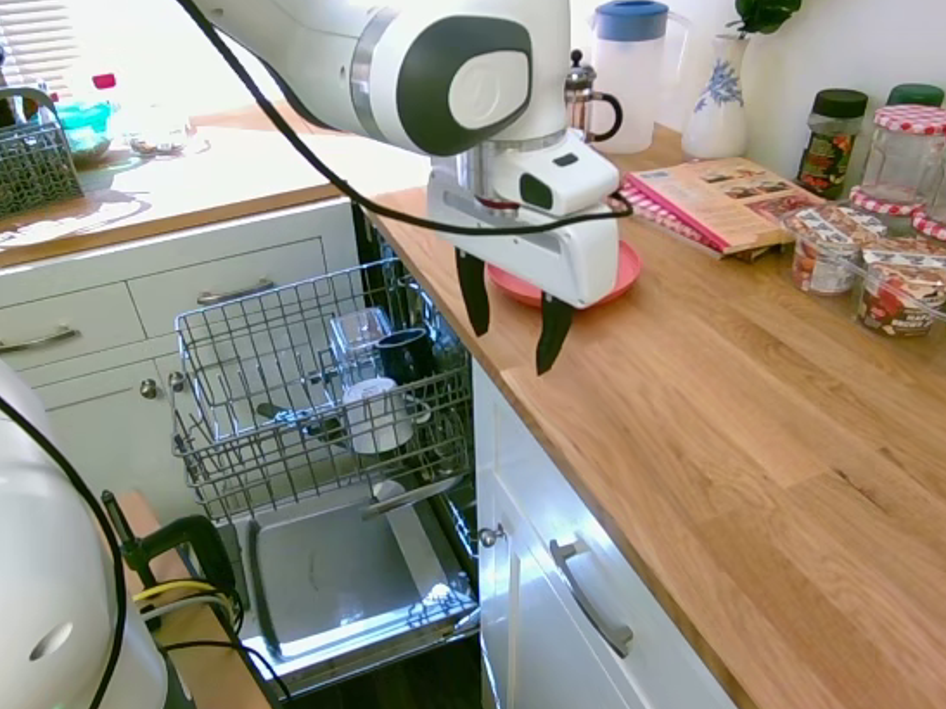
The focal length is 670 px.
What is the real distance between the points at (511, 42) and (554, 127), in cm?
9.5
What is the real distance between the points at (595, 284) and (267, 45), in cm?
28.8
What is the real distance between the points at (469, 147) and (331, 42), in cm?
11.7
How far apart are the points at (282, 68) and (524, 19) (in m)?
0.168
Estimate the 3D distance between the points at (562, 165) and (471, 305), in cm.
19.9
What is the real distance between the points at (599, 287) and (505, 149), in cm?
12.7
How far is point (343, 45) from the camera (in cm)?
43.7
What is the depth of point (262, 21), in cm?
43.1
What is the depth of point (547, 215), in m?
0.498
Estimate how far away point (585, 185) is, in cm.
48.1
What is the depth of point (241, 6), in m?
0.415
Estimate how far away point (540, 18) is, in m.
0.449
